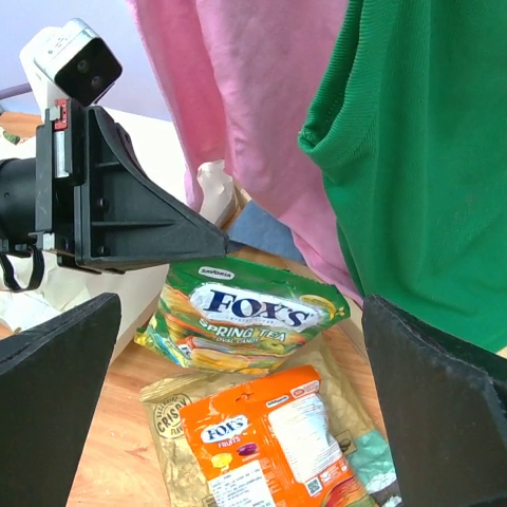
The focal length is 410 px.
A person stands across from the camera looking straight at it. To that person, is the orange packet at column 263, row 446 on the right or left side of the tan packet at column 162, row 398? left
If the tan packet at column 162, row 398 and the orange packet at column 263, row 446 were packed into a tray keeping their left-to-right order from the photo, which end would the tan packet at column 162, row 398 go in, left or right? left
